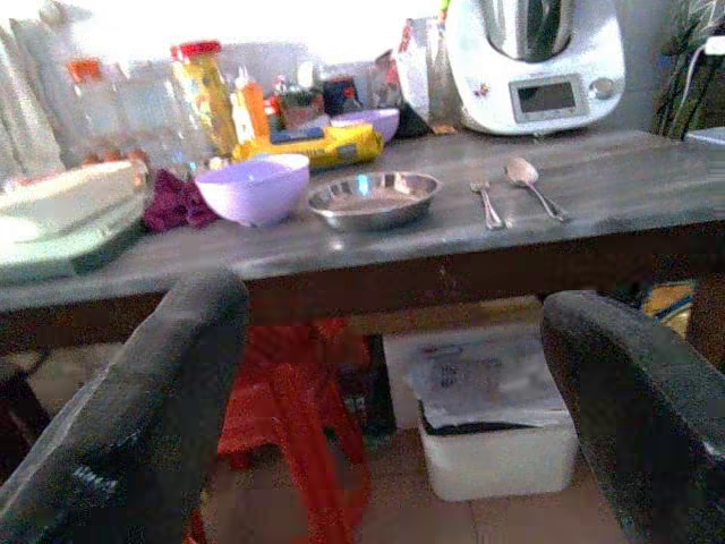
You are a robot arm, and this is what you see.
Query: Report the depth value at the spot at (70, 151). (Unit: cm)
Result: 101.8
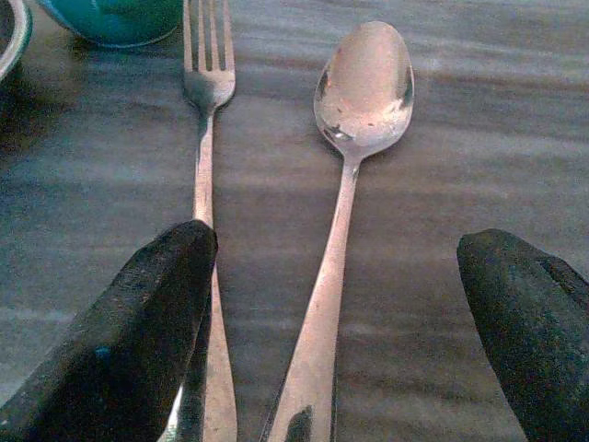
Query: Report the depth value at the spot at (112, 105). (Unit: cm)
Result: 14.2
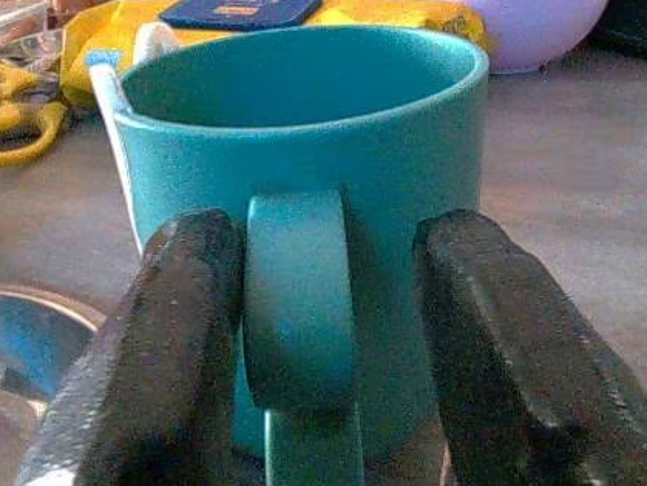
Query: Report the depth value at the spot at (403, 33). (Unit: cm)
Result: 15.2
